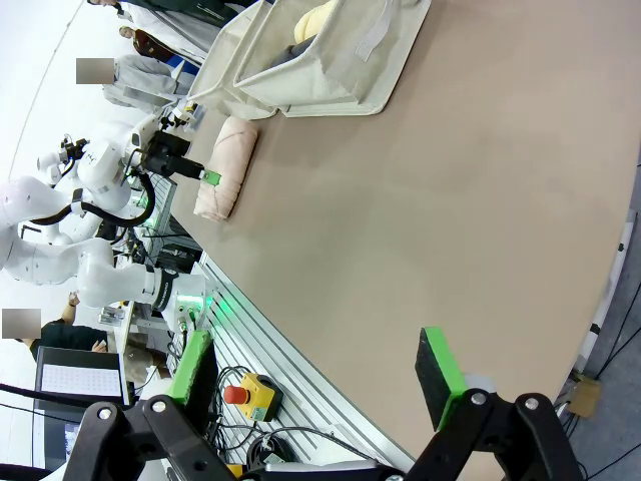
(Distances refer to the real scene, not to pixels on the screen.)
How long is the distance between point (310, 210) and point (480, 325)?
29.8 centimetres

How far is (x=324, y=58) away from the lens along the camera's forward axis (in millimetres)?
376

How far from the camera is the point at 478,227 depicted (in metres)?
0.308

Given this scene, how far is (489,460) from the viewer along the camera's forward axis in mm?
235

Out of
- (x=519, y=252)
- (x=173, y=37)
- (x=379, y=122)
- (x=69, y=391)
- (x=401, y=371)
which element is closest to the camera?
(x=519, y=252)

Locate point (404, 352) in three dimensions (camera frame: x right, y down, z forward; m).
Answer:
(0.079, 0.101, 0.334)

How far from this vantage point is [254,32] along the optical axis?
599mm

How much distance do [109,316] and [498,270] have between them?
259.8 cm

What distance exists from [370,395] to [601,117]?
344mm

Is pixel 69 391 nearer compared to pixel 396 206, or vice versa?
pixel 396 206

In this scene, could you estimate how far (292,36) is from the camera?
606mm

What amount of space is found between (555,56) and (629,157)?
0.134 m

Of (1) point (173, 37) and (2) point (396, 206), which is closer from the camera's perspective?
(2) point (396, 206)

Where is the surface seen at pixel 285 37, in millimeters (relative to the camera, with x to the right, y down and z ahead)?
(-67, -391, 601)

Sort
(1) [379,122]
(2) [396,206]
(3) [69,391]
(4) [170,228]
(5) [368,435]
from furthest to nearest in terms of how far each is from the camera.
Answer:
(4) [170,228], (3) [69,391], (5) [368,435], (1) [379,122], (2) [396,206]

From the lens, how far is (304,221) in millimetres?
515

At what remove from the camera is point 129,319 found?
207.0 cm

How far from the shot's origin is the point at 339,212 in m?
0.461

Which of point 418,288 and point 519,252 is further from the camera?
point 418,288

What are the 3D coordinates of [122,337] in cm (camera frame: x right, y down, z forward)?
(-129.4, 58.7, 207.1)

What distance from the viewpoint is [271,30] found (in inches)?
23.08

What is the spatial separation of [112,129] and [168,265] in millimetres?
1532

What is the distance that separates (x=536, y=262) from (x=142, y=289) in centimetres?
97.4
